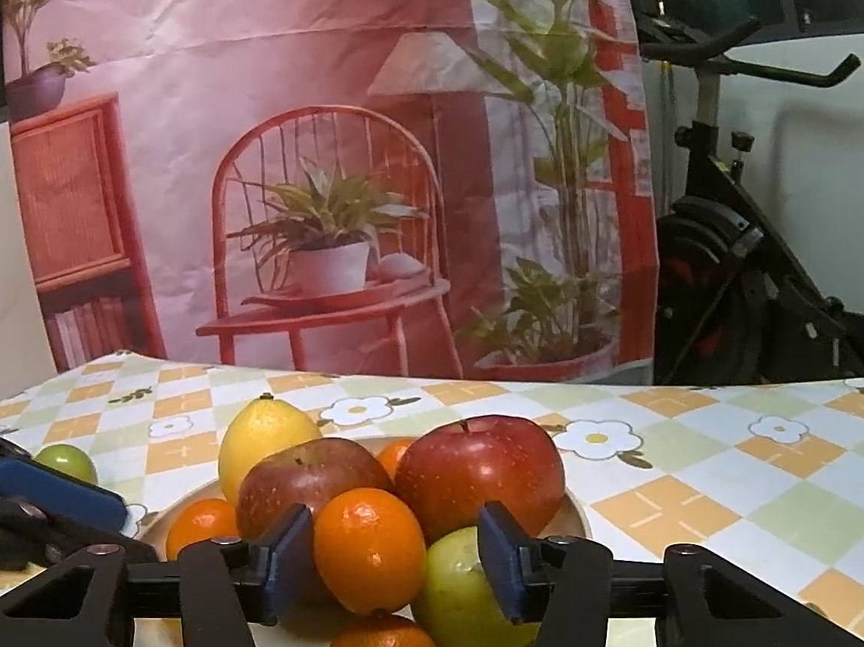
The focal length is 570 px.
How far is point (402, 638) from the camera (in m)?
0.15
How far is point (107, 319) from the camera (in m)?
0.86
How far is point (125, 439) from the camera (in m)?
0.42
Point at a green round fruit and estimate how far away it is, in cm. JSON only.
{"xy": [457, 608], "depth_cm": 15.7}
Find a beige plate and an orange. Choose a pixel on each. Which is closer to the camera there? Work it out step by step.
Beige plate: pixel (301, 639), depth ≈ 19.5 cm
Orange: pixel (368, 544), depth ≈ 15.8 cm
Comparison: 15.8 < 19.5
Closer: orange
